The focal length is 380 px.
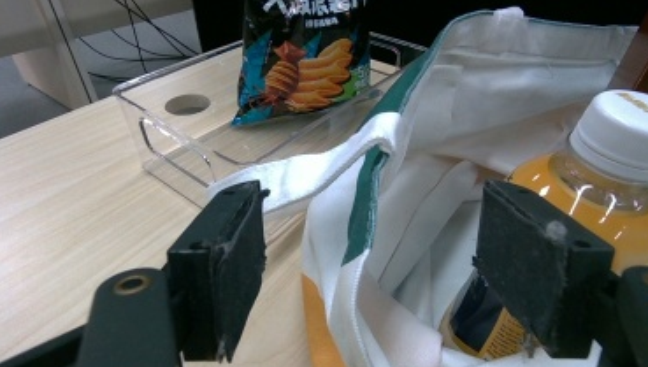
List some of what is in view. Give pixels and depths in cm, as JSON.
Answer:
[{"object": "bottle", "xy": [619, 187], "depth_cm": 11.7}]

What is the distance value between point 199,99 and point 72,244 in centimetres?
22.5

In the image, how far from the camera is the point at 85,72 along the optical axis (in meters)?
1.47

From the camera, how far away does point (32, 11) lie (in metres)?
1.26

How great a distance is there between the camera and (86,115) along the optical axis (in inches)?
16.51

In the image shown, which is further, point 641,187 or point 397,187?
point 397,187

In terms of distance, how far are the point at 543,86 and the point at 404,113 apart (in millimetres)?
180

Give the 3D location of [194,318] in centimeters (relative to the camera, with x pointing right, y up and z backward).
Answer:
(-2.3, -2.4, -7.0)

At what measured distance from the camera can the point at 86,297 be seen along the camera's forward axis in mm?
251

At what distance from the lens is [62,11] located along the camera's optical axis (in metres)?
1.32

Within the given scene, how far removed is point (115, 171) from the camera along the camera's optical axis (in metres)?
0.35

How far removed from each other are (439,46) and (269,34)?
183 millimetres

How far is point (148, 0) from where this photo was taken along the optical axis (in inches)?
59.42

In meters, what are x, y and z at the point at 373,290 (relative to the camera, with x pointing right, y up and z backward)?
(0.029, -0.063, -0.223)

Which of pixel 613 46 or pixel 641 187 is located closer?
pixel 641 187

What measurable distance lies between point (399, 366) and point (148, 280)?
15.4 centimetres

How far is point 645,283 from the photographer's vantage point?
58mm

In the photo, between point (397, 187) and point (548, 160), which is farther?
point (397, 187)
